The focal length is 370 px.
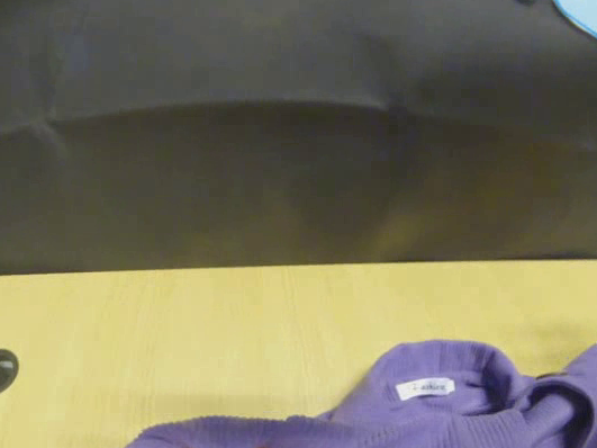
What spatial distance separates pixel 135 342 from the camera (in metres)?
0.270

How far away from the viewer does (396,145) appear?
33.8cm

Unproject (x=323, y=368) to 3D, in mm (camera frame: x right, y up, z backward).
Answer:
(24, -131, -271)

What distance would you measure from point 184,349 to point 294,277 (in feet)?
0.484

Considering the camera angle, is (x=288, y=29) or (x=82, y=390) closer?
(x=82, y=390)

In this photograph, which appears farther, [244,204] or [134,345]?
[244,204]

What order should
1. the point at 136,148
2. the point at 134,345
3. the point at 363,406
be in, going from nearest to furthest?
the point at 363,406 < the point at 134,345 < the point at 136,148

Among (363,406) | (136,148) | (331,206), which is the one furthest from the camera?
(331,206)

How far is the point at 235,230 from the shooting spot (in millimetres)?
373

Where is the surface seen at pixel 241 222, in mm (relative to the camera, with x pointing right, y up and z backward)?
(-59, 3, -369)

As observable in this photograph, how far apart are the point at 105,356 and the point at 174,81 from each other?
28.5cm

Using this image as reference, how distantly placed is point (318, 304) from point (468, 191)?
8.60 inches

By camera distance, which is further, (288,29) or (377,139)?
(377,139)

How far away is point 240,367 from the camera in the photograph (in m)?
0.263

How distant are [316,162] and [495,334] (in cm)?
27.2

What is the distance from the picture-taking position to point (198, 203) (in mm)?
354

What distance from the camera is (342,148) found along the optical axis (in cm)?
33.6

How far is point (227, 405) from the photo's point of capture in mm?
228

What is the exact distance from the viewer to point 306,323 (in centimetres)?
31.7

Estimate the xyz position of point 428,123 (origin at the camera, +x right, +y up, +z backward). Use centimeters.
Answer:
(13.1, 11.5, -32.7)

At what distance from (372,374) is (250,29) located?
331 millimetres

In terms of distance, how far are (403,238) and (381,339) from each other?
139 millimetres

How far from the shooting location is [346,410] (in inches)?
8.12
